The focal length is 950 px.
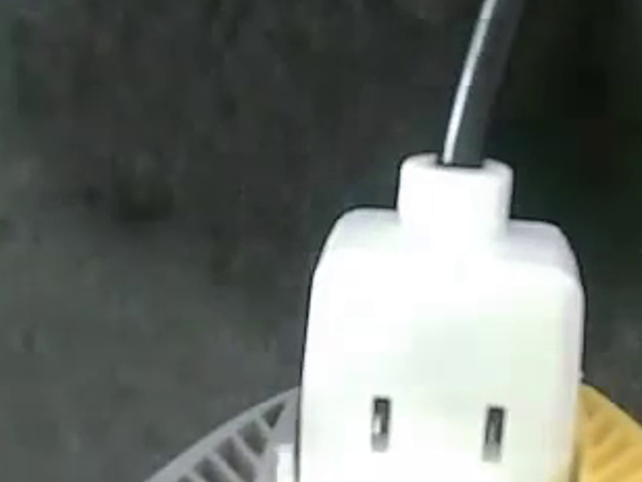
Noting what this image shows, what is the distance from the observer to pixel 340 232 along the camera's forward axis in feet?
0.346

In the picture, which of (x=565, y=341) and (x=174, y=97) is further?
(x=174, y=97)

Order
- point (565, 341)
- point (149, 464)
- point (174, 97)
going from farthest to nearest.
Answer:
1. point (149, 464)
2. point (174, 97)
3. point (565, 341)

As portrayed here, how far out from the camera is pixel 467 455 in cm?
10.1

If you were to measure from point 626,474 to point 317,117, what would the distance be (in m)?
0.057

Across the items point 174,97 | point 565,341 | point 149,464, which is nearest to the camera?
point 565,341

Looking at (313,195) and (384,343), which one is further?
(313,195)

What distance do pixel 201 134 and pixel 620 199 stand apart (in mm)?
54

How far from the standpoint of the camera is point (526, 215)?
12.1 cm

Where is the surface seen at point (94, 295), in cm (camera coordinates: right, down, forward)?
(-3.2, 0.8, 13.6)

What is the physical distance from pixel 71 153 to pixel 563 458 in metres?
0.074

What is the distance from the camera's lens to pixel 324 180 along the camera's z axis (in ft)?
0.407

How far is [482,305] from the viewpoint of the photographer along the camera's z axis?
3.84 inches

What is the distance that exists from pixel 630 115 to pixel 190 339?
67 mm

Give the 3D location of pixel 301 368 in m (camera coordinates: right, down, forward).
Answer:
(-0.003, 0.018, 0.135)

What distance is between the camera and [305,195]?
0.411ft

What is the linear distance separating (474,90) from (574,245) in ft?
0.102

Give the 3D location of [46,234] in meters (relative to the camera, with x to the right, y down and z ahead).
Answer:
(-0.038, -0.001, 0.134)

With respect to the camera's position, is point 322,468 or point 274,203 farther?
point 274,203

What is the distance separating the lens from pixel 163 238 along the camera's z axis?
0.131m

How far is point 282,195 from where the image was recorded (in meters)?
0.126

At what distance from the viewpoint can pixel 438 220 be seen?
101 millimetres

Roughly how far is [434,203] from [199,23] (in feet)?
0.131
